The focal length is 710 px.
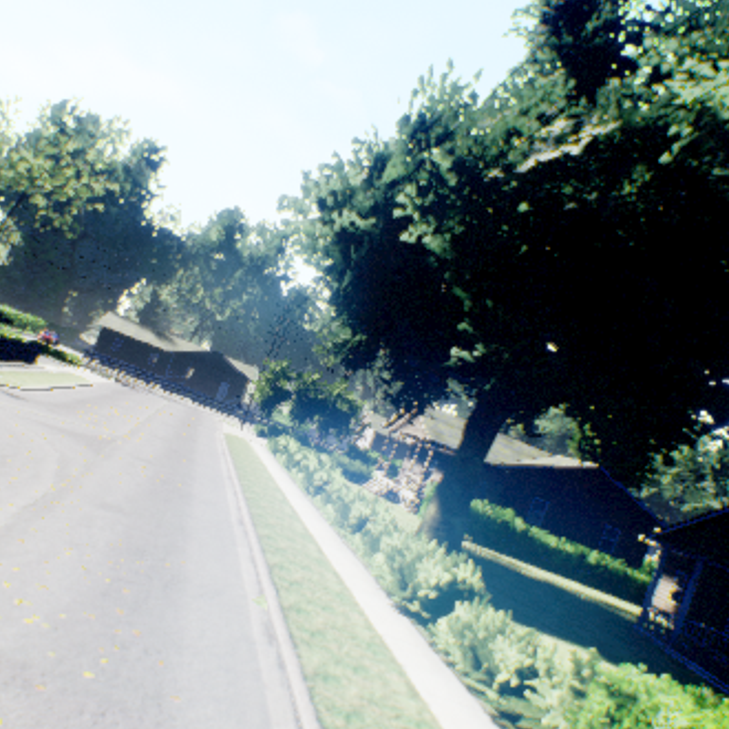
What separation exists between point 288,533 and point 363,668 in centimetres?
864

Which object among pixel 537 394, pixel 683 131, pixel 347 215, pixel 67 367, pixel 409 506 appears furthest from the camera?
pixel 67 367

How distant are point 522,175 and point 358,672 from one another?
49.3 feet

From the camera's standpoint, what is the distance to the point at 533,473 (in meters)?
44.2

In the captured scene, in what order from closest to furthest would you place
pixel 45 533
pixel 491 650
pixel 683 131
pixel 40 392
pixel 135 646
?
pixel 135 646 → pixel 45 533 → pixel 491 650 → pixel 683 131 → pixel 40 392

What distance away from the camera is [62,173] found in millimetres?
71195

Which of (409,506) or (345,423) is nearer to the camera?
(409,506)

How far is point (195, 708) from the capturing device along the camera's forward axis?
7004 mm

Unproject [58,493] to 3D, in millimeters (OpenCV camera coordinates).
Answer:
(-6045, 2570, 13220)

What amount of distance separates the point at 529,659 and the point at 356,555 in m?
8.89

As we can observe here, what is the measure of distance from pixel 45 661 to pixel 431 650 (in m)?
7.80

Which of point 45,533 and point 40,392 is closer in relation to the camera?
point 45,533

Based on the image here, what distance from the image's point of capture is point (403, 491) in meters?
44.8

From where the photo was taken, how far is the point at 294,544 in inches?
683

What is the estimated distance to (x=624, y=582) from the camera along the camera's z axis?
4092 centimetres

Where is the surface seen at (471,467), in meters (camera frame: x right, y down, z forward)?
(4.20, 4.27, 29.33)

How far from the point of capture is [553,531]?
4448 centimetres

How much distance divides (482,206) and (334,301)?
7616 mm

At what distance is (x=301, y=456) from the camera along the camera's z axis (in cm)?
3546

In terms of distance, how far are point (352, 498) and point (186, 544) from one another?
417 inches

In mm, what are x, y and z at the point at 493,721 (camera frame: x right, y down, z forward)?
(1797, 5136, 10229)

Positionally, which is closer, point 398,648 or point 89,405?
point 398,648

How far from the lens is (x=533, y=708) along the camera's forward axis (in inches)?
411
